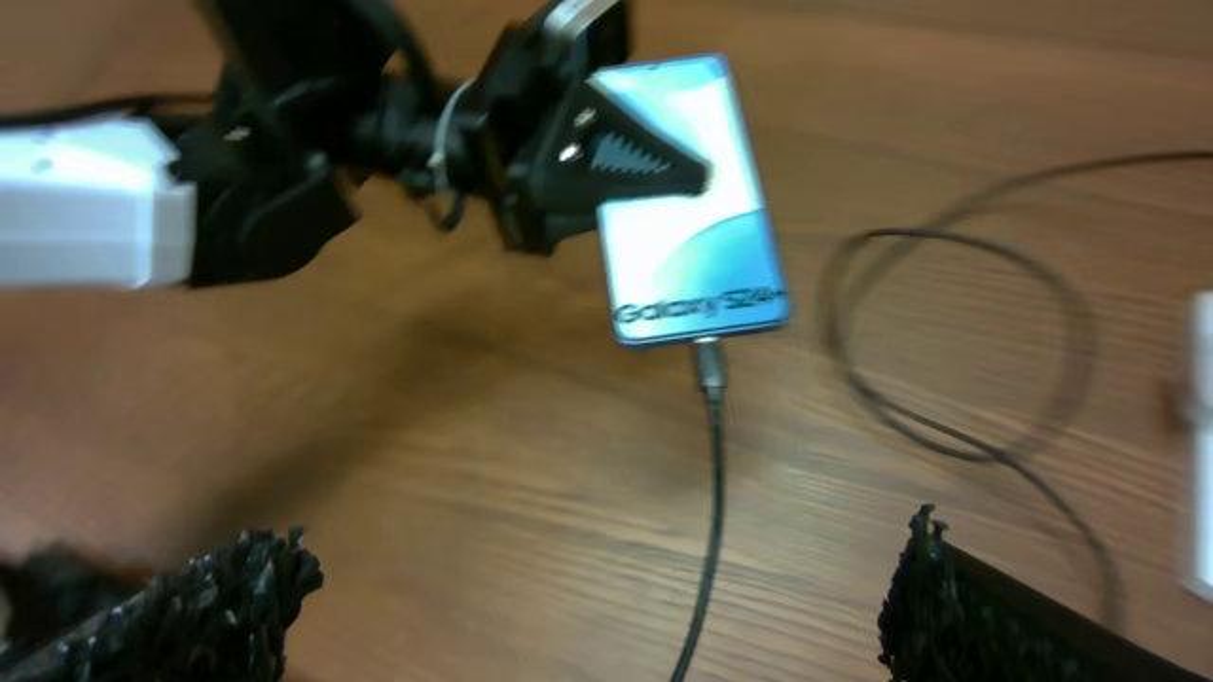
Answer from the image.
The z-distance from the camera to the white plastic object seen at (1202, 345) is 41.5 centimetres.
